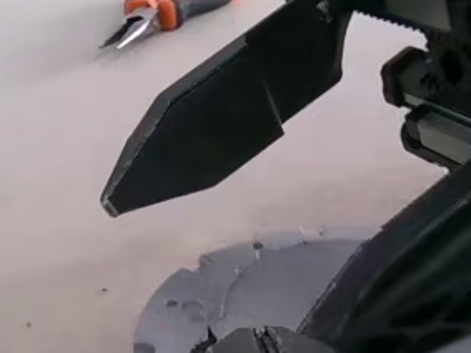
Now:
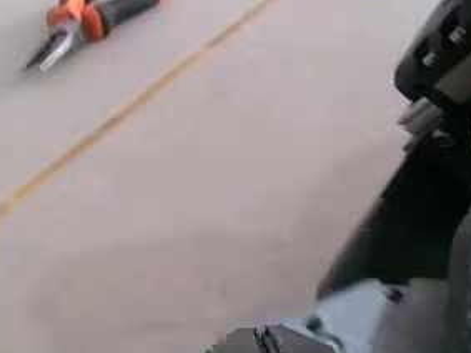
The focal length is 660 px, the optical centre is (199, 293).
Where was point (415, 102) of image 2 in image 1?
moved
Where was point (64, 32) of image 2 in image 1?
[140, 18]
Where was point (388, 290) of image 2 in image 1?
moved
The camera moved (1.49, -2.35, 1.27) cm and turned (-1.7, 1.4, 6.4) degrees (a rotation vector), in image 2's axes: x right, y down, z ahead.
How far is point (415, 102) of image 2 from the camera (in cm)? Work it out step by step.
In image 1: it moved, so can't triangulate
Depth by eye ≈ 14.1 cm
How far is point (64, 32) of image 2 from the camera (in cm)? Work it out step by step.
In image 1: (140, 18)
Lens distortion: small
Without the rotation = (140, 18) rotated by (1.7, -1.4, -6.4) degrees = (91, 3)
Parallax in y = 3 − 32 = -29 px
Pixels from centre = 3 − 293 = -290 px
Depth = (focal length × move down − pixels from centre × move ahead) ÷ parallax = (660 × (-2.35) − (-290) × 1.27) ÷ (-29) = (-1551 − (-368.3)) ÷ (-29) = -1182.7 ÷ (-29) = 40.8 cm
